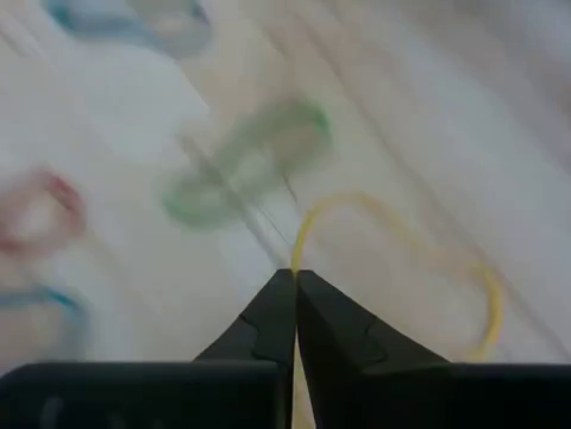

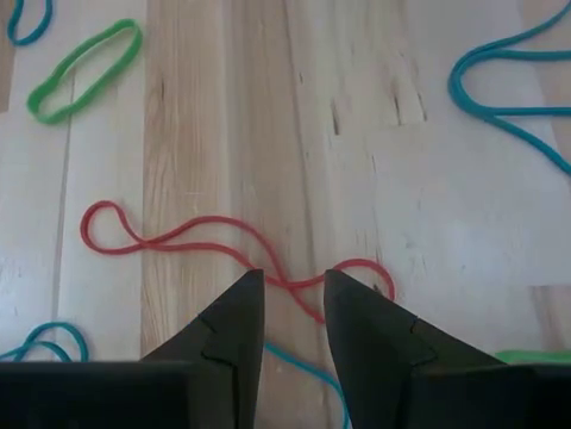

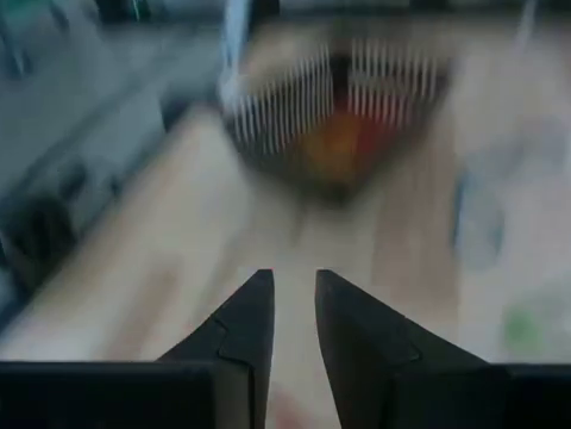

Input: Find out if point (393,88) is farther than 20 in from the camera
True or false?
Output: false
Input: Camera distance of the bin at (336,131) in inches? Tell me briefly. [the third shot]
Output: Its depth is about 12.0 in.
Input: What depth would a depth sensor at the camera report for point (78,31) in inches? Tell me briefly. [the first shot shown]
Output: Its depth is about 7.0 in.
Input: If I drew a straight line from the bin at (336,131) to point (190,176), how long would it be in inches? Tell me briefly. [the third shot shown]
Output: Around 4.7 in, point to point.
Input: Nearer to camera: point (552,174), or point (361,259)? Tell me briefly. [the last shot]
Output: I'd say point (361,259).
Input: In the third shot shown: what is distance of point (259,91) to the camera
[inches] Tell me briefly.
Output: 10.8 in.
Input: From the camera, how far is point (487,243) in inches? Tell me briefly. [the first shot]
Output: Somewhere near 6.5 in.
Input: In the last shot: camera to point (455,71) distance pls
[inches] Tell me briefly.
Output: Maybe 14.9 in.
